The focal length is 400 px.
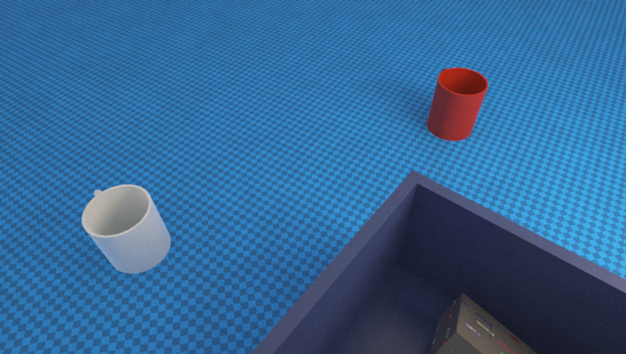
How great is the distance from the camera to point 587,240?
0.569m

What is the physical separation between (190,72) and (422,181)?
0.630 m

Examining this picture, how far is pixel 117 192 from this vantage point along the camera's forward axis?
0.540 metres

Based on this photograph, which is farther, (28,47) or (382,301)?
(28,47)

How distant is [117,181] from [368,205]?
41.4cm

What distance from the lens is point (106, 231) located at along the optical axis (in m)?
0.556

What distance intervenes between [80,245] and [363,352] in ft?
1.390

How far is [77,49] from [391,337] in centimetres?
93.8

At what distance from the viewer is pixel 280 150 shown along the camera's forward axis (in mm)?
702

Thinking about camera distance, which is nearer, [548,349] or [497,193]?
[548,349]

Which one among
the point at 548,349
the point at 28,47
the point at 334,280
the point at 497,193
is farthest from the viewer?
the point at 28,47

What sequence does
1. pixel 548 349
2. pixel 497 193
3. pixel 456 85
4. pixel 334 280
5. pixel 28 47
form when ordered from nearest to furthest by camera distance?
pixel 334 280 → pixel 548 349 → pixel 497 193 → pixel 456 85 → pixel 28 47

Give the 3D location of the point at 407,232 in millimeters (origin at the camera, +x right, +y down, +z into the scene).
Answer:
(115, 68, 487)

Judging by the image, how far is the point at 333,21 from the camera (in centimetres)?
101.4

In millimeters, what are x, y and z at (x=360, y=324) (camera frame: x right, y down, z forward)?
(58, 181, 492)

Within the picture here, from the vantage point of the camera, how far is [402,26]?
98.7 centimetres

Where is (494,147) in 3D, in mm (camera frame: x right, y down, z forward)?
(318, -52, 699)

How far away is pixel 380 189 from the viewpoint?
2.098ft

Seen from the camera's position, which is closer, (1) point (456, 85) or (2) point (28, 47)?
(1) point (456, 85)

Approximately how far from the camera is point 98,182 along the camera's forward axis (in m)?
0.660

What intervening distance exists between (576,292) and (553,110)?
1.647ft

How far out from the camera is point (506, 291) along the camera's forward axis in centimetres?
43.4

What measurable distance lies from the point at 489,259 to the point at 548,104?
1.643 ft
